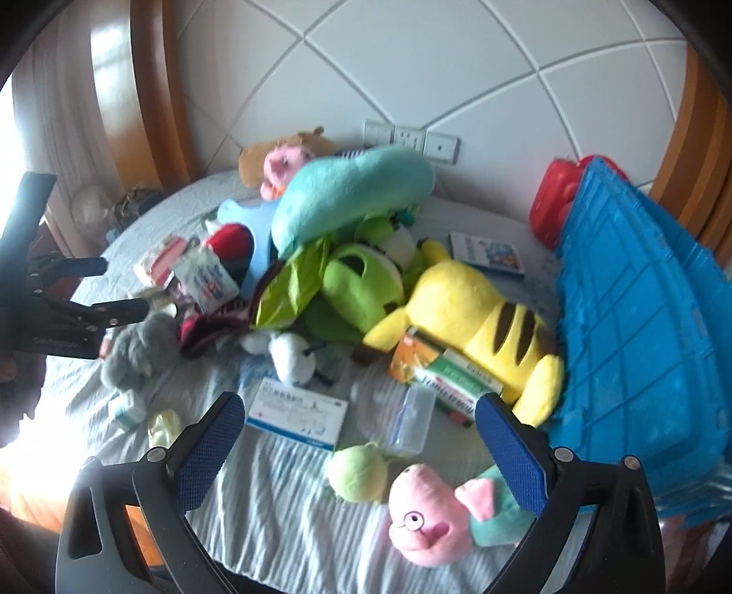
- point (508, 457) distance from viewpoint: 8.0 centimeters
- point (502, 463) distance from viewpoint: 8.4 centimeters
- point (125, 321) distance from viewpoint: 15.1 centimeters
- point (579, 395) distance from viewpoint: 23.0 centimeters
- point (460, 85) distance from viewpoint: 49.6 centimeters
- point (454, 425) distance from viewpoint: 35.2 centimeters
